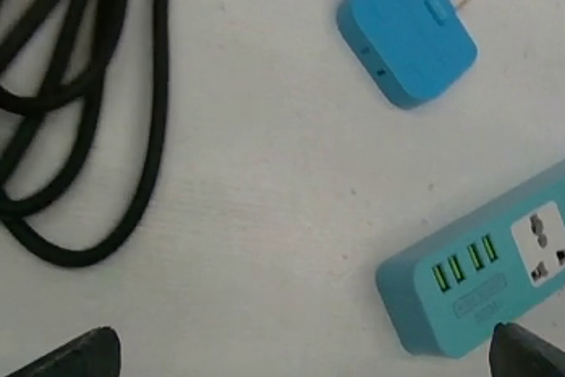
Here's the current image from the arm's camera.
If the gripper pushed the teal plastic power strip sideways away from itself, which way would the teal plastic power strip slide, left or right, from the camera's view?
right
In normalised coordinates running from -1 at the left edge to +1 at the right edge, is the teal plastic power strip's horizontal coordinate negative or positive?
positive
